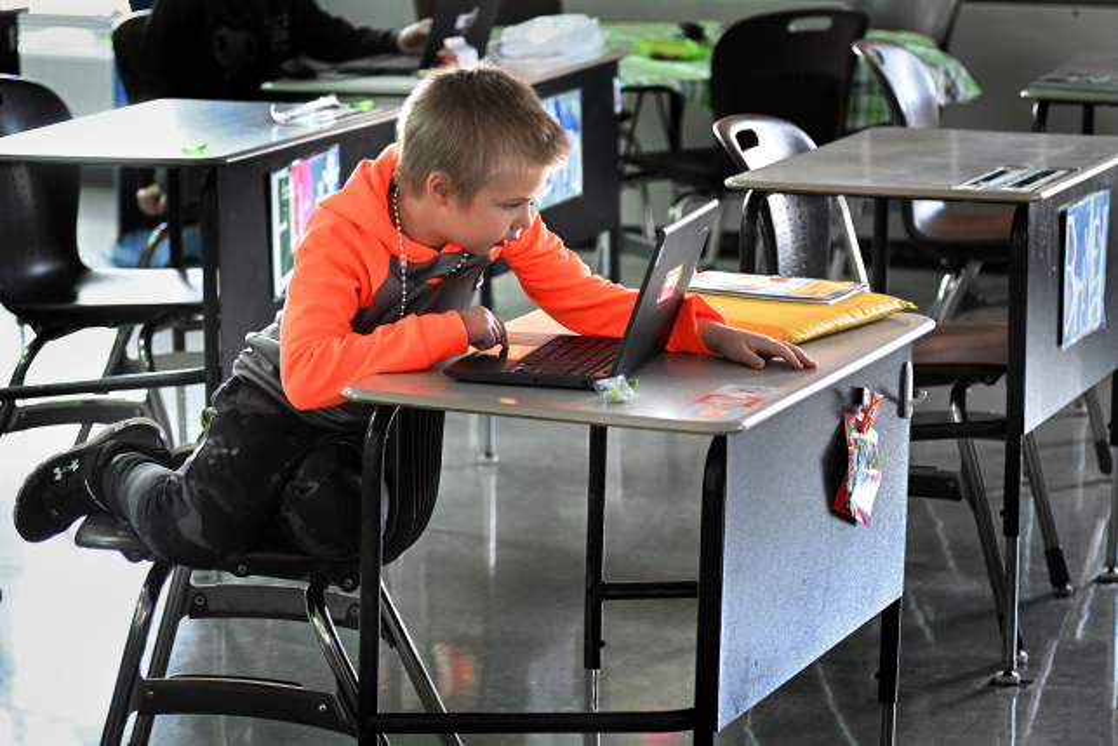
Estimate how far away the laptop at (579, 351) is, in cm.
338.1
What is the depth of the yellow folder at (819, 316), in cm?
385.0
